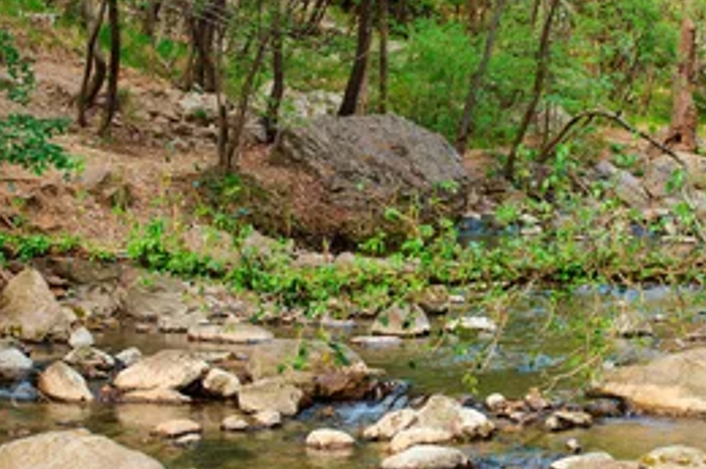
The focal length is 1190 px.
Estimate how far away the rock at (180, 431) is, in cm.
927.3
